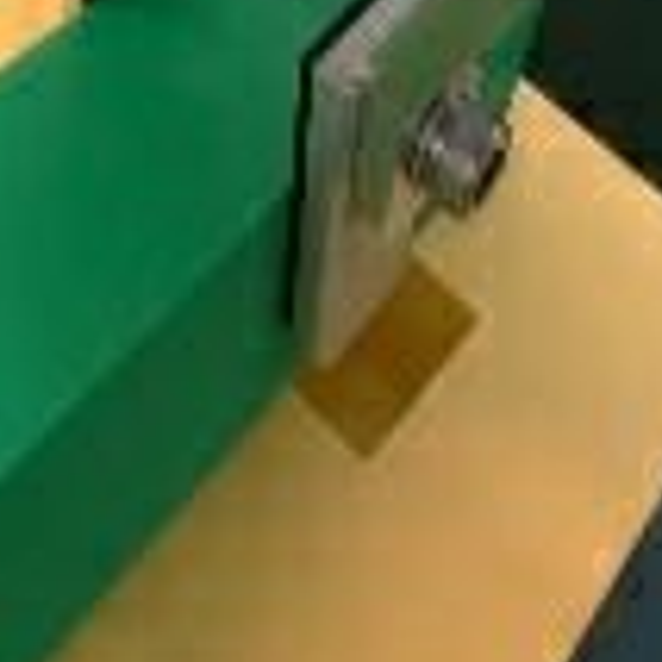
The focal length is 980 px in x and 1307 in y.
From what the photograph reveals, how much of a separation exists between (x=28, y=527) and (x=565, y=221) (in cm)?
11.9

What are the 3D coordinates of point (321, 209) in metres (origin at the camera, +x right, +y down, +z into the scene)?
(-0.001, -0.011, 0.118)

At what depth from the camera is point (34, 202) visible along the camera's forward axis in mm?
111

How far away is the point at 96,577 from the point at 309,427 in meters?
0.044

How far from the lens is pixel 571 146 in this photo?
19.8cm

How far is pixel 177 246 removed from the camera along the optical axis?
0.112 metres

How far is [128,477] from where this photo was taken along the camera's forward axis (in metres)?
0.114

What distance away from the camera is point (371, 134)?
0.371ft

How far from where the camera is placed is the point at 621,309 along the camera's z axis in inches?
7.04

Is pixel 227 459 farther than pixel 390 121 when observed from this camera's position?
Yes

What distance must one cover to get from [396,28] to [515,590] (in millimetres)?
65

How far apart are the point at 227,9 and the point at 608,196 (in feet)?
0.288

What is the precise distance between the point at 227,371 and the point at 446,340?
0.062 metres

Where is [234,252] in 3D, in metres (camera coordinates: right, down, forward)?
(-0.012, -0.007, 0.114)

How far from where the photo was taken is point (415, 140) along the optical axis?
11.5cm

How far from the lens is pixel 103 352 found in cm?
10.2

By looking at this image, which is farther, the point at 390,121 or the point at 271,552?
the point at 271,552

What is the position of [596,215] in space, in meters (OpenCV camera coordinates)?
(0.048, -0.016, 0.190)

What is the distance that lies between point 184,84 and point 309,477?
0.157ft

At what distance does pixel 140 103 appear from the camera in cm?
12.3

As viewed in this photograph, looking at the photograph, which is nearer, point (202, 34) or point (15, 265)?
point (15, 265)
